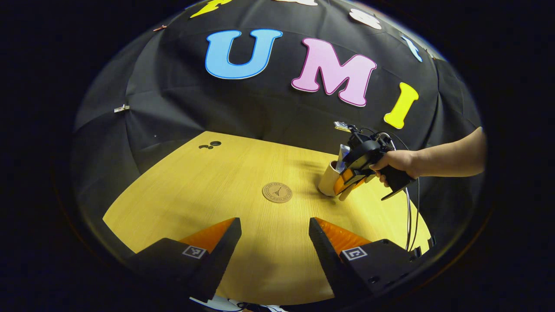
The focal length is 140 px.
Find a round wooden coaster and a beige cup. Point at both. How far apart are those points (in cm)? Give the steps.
Round wooden coaster: pixel (276, 191), depth: about 42.0 cm
Beige cup: pixel (330, 176), depth: about 39.6 cm
Difference across the image: about 17.3 cm
Depth difference = 42.0 - 39.6 = 2.4 cm
Distance = sqrt(difference across the image^2 + depth difference^2) = sqrt(17.3^2 + 2.4^2) = 17.5 cm
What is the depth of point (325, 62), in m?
0.41
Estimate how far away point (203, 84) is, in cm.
48.7
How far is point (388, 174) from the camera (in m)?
0.24
